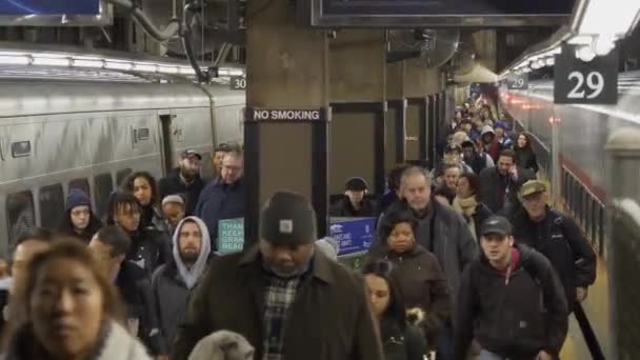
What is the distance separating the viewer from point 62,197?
35.8ft

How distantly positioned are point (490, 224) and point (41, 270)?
145 inches

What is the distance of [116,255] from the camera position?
6.31 m

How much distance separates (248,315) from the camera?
13.5 feet

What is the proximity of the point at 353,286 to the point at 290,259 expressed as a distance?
0.85ft

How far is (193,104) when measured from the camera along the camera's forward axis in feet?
55.8

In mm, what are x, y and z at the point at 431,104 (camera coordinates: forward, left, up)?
(29906, -2645, 1793)

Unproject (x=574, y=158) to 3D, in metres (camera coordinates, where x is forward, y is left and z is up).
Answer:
(14.84, -3.01, 0.26)

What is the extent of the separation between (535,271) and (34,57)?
608cm

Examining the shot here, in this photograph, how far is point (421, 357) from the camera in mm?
5449

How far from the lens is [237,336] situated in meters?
3.80

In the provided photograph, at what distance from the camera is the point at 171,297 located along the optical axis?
652cm

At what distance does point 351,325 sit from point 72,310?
1.37 m

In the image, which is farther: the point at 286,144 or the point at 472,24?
the point at 286,144

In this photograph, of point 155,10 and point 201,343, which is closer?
point 201,343

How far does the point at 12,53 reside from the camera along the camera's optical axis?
10836 mm

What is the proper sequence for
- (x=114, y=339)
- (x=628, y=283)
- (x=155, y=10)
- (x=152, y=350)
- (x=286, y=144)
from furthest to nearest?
1. (x=155, y=10)
2. (x=286, y=144)
3. (x=152, y=350)
4. (x=628, y=283)
5. (x=114, y=339)

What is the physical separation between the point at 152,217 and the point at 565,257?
298 cm

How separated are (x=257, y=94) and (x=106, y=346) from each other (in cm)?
671

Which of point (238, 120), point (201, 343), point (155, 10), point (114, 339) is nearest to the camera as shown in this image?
point (114, 339)

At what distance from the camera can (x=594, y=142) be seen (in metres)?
11.1

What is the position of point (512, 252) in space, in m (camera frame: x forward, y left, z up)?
(6.55, -1.00, -0.38)

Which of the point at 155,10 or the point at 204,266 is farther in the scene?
the point at 155,10
